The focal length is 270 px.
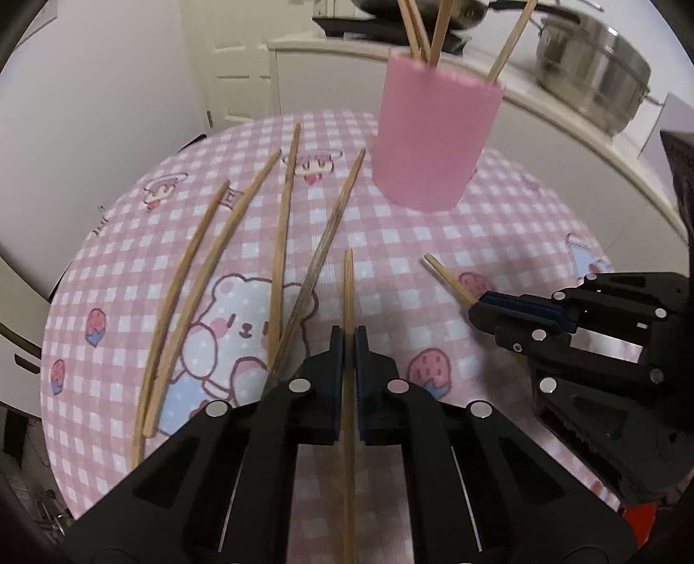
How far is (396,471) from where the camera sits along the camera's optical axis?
0.102 m

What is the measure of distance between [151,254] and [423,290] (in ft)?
0.647

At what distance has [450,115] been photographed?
13.0 cm

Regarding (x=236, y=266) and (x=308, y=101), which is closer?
(x=236, y=266)

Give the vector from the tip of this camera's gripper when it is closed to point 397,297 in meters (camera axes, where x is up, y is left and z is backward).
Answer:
(0.017, -0.029, -0.026)

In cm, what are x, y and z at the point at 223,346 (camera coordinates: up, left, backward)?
(-4.4, 7.0, -13.3)

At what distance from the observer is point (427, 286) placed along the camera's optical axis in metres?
0.162

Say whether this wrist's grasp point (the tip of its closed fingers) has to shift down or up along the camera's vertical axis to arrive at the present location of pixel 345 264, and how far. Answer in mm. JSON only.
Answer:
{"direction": "up", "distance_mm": 36}

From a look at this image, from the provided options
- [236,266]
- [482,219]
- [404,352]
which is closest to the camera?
[404,352]

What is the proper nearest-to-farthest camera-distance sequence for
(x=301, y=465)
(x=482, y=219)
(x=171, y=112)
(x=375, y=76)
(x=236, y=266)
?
(x=301, y=465) < (x=236, y=266) < (x=482, y=219) < (x=375, y=76) < (x=171, y=112)

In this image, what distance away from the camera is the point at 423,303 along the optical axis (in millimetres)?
155

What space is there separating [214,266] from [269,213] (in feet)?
0.186

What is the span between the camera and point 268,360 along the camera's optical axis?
13.1cm

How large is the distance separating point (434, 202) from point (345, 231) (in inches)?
2.82

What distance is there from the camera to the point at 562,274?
6.82 inches

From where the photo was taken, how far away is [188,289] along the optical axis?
0.151m

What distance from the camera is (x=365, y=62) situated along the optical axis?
34.7 cm

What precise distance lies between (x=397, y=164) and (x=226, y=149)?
0.593 feet

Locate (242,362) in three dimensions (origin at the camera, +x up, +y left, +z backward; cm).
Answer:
(-5.1, 5.7, -13.0)

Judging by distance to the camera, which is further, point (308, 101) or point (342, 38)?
point (308, 101)

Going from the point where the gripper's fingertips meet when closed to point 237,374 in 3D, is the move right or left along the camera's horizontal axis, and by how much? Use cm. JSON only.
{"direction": "left", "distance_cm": 5.9}

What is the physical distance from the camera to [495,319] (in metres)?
0.122

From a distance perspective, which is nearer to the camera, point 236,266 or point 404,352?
point 404,352

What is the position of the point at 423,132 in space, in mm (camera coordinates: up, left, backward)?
(83, -46, -146)

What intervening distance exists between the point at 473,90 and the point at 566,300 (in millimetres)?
123

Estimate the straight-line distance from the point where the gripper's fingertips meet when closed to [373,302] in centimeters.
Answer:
3.1

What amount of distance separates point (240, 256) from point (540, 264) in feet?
0.742
